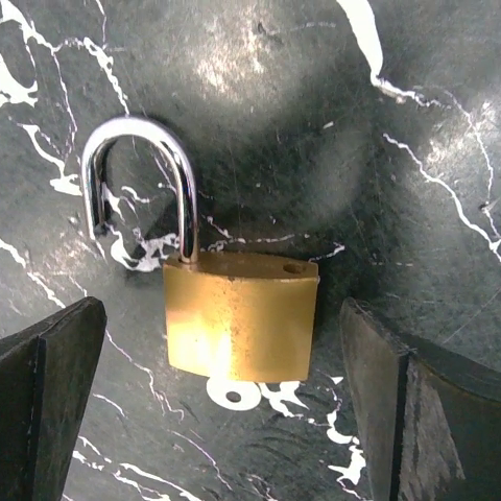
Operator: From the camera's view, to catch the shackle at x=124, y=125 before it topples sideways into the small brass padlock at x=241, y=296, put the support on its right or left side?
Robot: right
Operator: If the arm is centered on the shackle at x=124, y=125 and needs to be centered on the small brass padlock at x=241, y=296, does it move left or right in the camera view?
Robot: right
